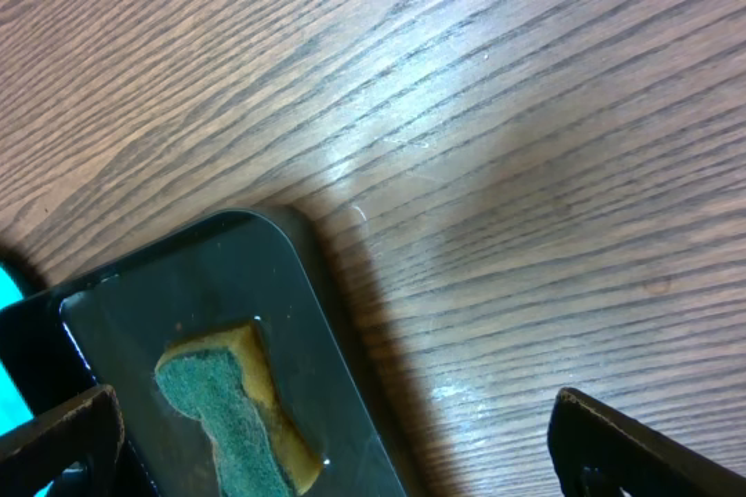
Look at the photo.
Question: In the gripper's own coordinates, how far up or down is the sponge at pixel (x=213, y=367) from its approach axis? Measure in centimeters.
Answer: Go 7.0 centimeters down.

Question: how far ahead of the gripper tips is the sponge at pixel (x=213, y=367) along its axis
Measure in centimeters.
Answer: Something like 9.8 centimeters.

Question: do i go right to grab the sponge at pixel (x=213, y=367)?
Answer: no

